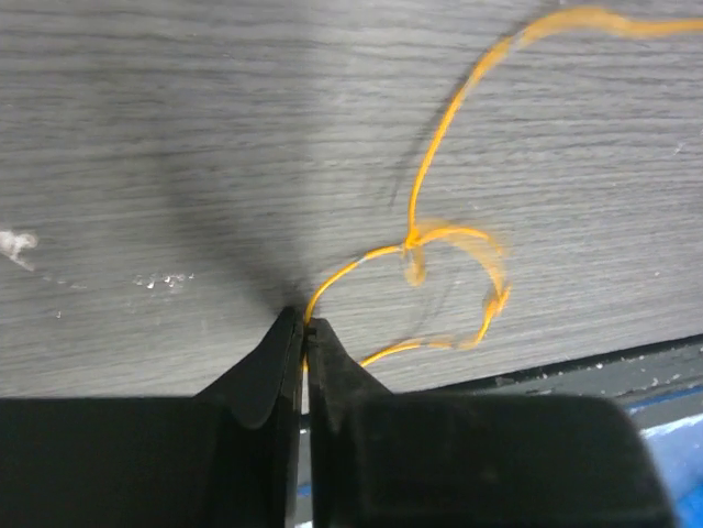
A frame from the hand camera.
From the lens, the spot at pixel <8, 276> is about 4 inches away.
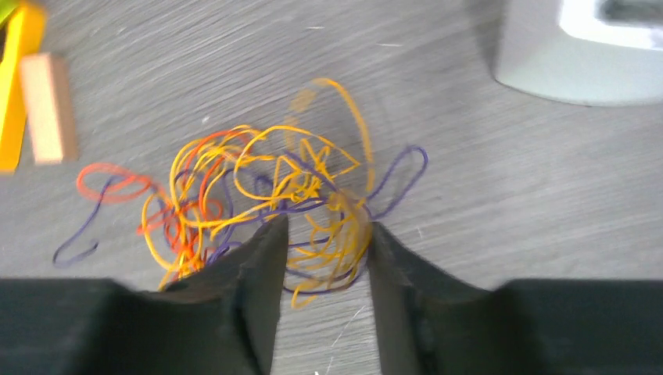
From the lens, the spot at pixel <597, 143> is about 7 inches away.
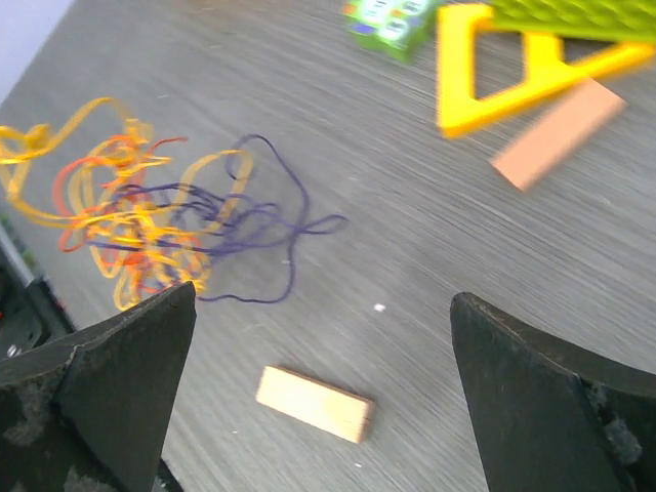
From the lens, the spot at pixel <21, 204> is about 20 inches away.
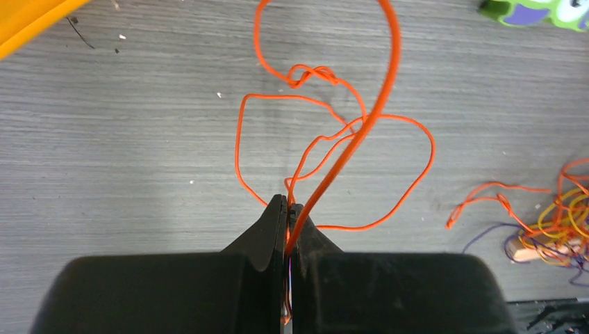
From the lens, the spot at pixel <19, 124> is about 7 inches away.
